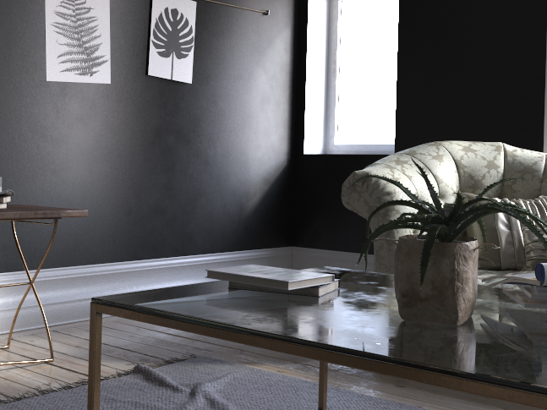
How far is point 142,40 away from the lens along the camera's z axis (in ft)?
15.7

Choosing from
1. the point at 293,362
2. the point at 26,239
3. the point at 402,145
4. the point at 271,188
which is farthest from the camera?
the point at 271,188

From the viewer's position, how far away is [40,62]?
4.19 meters

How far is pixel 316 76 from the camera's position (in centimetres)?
615

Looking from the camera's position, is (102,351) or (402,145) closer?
(102,351)

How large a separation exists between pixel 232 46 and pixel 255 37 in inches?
11.0

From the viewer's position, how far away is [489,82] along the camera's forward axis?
16.7 feet

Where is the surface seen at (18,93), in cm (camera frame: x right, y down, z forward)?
(-141, -62, 410)

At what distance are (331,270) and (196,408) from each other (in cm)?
75

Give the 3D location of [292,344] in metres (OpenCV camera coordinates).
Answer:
(0.04, 0.29, 1.56)

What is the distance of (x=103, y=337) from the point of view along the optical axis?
4052 millimetres

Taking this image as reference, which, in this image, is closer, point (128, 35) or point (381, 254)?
point (381, 254)

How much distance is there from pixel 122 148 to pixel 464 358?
3.57 metres

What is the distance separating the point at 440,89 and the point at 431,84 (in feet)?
0.26

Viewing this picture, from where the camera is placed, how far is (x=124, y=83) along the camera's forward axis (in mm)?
4682

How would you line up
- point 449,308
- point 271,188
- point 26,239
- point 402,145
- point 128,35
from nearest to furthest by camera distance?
point 449,308
point 26,239
point 128,35
point 402,145
point 271,188

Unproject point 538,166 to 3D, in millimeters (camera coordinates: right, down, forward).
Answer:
(1479, -214, 4212)

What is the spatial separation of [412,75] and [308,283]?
3668mm

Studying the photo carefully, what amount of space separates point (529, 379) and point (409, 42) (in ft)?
14.6

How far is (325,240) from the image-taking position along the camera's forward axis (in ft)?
19.5

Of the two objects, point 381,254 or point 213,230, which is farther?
point 213,230

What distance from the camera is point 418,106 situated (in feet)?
17.8

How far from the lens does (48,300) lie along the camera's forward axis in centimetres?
430
